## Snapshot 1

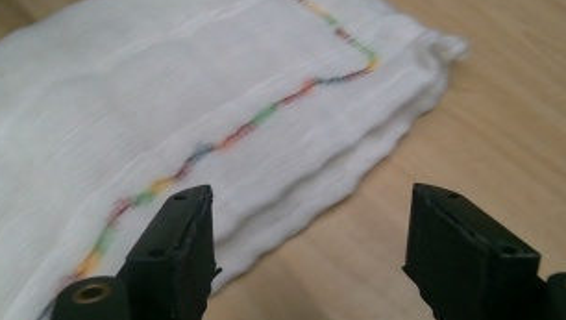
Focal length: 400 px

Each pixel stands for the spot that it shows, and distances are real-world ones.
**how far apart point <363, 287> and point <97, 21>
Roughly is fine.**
0.16 meters.

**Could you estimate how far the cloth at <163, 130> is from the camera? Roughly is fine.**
0.15 meters.

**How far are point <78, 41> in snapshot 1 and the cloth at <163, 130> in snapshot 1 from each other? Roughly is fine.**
0.06 meters.

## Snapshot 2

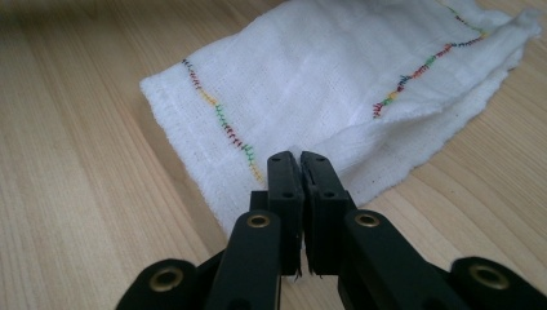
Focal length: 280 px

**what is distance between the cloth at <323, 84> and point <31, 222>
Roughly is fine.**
0.16 meters.

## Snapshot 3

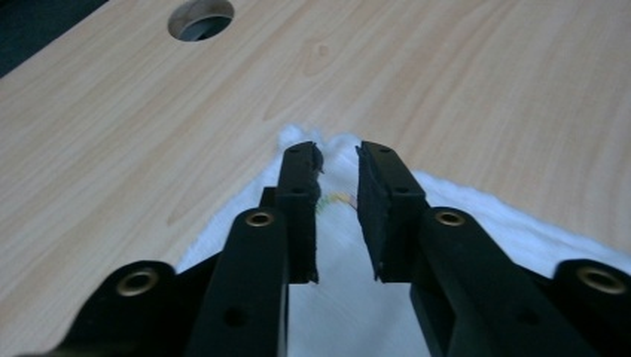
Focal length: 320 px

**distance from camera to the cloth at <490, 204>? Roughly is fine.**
0.15 meters.

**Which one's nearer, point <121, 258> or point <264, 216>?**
Point <264, 216>.

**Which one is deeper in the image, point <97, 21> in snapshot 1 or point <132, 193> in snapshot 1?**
Point <97, 21> in snapshot 1.

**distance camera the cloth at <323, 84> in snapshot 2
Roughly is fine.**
0.17 meters.

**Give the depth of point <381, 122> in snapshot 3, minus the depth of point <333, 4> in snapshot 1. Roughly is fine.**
-0.03 meters.

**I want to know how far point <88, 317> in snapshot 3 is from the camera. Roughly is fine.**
0.05 meters.

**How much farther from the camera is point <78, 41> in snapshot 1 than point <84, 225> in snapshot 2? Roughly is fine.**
0.04 meters.

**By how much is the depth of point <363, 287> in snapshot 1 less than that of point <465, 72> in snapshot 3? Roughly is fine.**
0.05 meters.

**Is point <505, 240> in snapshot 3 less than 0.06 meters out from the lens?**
No.

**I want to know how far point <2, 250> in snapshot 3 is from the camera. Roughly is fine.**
0.16 meters.

